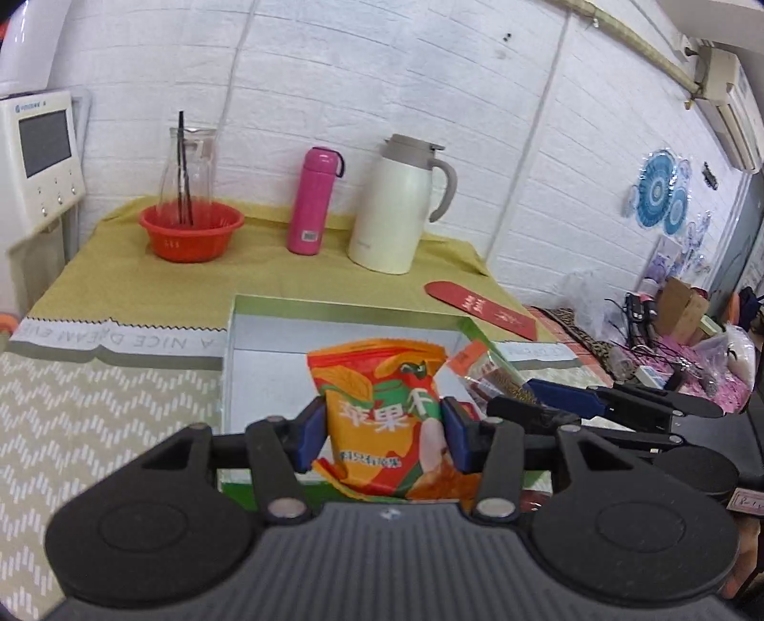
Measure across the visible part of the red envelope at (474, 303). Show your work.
Real size ≈ 22.6 cm
Opposite edges: (428, 283), (536, 331)
Size in the image = √((536 − 428)² + (331 − 283)²) = 118 px
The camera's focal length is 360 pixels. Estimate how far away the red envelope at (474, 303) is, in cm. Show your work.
Depth = focal length × real size ÷ size in the image = 360 × 22.6 ÷ 118 = 68.9 cm
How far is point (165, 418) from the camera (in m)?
0.251
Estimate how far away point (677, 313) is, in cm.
115.3
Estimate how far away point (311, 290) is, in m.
0.527
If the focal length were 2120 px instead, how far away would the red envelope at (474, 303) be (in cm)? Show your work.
Depth = focal length × real size ÷ size in the image = 2120 × 22.6 ÷ 118 = 406.0 cm
